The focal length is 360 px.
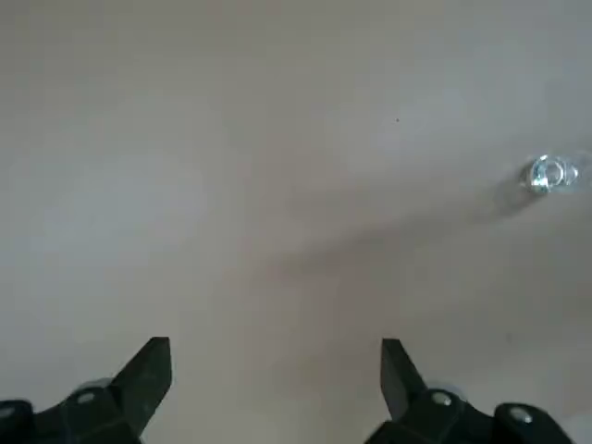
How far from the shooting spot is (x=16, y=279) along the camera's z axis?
1.583 ft

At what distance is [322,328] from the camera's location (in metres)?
0.545

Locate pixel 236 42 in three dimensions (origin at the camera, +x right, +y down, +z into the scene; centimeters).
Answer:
(-8.6, -26.0, 50.1)

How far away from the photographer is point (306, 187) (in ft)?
1.731

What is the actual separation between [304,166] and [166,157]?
0.196m

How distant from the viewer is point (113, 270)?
498 mm

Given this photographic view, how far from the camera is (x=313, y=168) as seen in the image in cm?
52.7

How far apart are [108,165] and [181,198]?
0.107 metres

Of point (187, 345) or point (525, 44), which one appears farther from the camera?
point (525, 44)

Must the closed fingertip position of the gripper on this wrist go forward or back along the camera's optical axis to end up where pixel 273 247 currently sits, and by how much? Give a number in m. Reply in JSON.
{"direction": "forward", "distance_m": 0.371}

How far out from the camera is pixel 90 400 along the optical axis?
96mm

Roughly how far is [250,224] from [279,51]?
0.251 meters

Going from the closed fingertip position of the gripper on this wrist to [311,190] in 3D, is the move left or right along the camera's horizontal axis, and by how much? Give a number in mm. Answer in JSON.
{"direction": "right", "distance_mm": 28}

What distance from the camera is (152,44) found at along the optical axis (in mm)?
487

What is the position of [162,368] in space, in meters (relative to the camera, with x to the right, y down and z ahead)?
(-0.052, 0.054, 0.136)

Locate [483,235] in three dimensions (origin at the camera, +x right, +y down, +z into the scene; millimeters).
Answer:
(297, 13, 572)

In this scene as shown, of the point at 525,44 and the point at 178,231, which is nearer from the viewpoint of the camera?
the point at 178,231

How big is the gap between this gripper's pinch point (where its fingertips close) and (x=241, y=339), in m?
0.398

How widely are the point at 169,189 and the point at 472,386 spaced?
1.868 feet

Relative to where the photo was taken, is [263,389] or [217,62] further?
[263,389]

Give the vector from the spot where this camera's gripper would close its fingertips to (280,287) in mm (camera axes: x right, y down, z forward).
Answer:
(-17, 38, 376)

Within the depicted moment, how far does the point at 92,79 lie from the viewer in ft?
1.574

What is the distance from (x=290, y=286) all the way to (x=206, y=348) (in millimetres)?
152

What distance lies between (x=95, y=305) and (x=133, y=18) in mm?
398

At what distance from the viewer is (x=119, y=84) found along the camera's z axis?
0.485m
